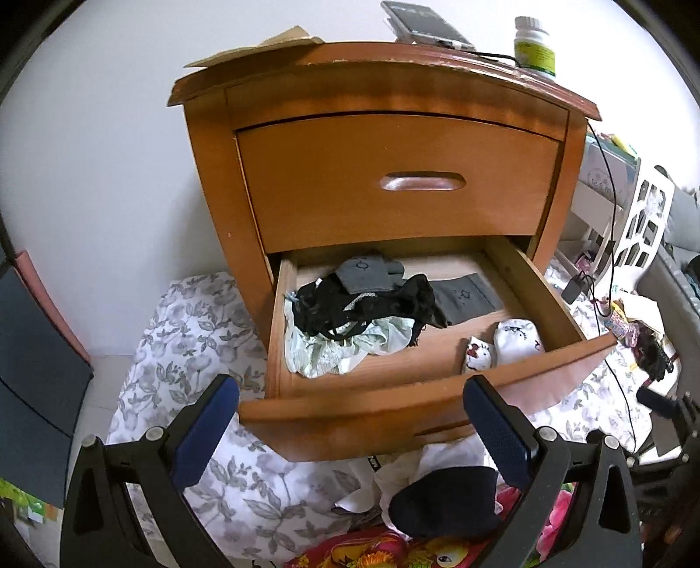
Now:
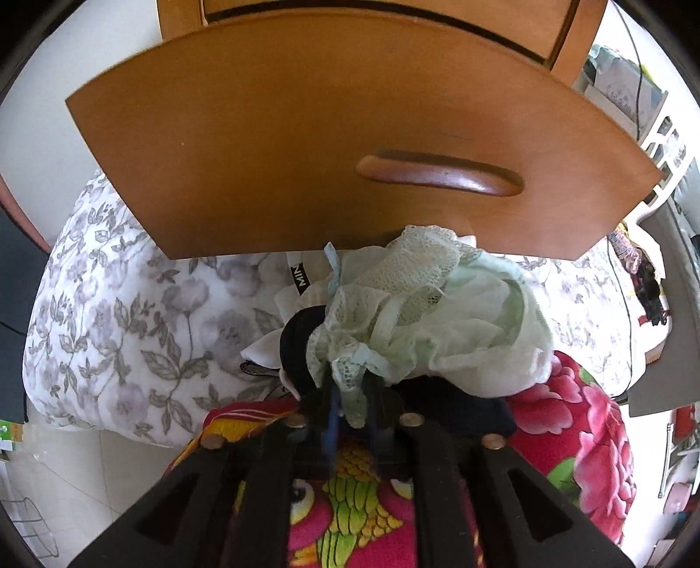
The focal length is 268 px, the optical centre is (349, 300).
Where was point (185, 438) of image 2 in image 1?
[289, 555]
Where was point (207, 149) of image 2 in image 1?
[335, 440]
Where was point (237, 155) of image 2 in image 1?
[352, 440]
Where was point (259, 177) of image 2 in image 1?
[361, 443]
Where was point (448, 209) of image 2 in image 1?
[459, 430]
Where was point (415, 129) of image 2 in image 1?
[440, 421]
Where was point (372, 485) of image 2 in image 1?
[427, 564]
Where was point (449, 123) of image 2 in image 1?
[457, 415]
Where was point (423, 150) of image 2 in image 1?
[444, 423]
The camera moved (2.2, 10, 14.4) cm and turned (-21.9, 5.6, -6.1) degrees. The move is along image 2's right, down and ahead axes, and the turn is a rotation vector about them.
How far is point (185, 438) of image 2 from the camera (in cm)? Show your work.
In image 1: (289, 555)
Lens distortion: too large to triangulate
Estimated depth ≈ 22.0 cm
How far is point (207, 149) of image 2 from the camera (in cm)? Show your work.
In image 1: (335, 440)
Lens distortion: too large to triangulate
Estimated depth ≈ 9.4 cm
